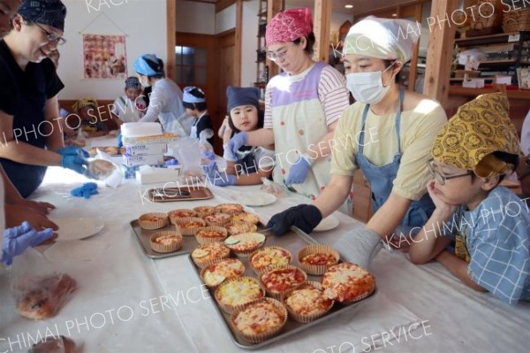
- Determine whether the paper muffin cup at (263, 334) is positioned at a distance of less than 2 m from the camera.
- yes
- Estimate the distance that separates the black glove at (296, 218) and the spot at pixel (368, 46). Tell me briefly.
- roughly 0.51 m
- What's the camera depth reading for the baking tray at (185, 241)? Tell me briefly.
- I'd say 1.39 m.
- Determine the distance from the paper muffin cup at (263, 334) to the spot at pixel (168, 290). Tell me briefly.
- It's about 0.29 m.
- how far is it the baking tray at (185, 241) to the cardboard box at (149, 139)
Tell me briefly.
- Looks like 0.88 m.
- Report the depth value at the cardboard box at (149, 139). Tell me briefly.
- Approximately 2.16 m.
